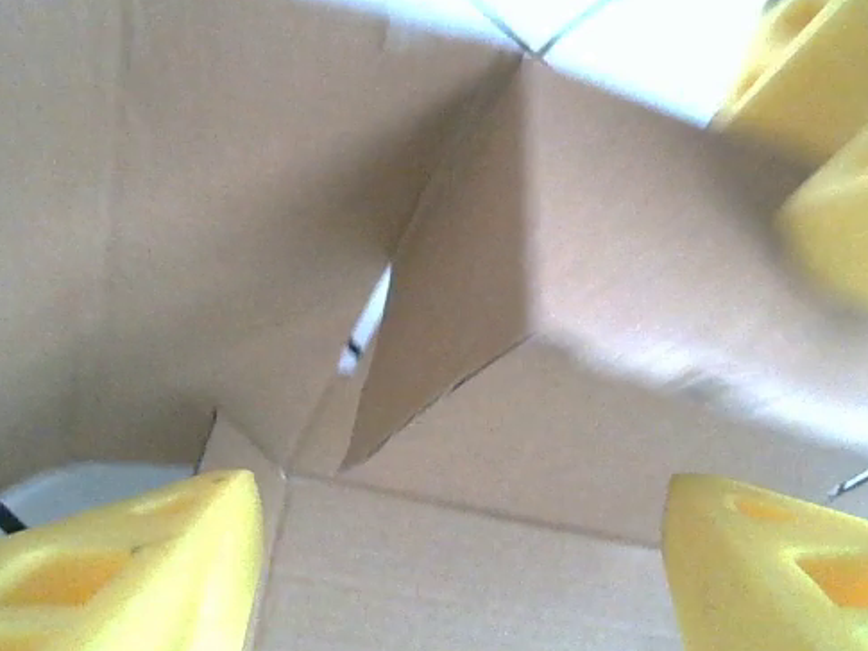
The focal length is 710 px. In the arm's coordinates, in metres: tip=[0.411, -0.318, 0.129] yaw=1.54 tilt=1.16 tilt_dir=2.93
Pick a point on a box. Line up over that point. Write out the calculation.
Box: at (158, 177)
Where the gripper would land: (287, 643)
Error right in the image ≈ -0.049 m
Error up in the image ≈ 0.045 m
Image right, in the arm's axes = (cos(yaw), sin(yaw)) = (cos(1.54), sin(1.54)) = (0.031, 1.000)
Image up, in the arm's axes = (-sin(yaw), cos(yaw)) = (-1.000, 0.031)
Move = error right × image right + error up × image up = -0.049 × (0.031, 1.000) + 0.045 × (-1.000, 0.031) = (-0.047, -0.048) m
Goal = tip + move = (0.411, -0.318) + (-0.047, -0.048) = (0.364, -0.366) m
Distance to move = √((-0.047)² + (-0.048)²) = 0.067 m
Already lined up (within 0.02 m)? 0.067 ≥ 0.02, so no
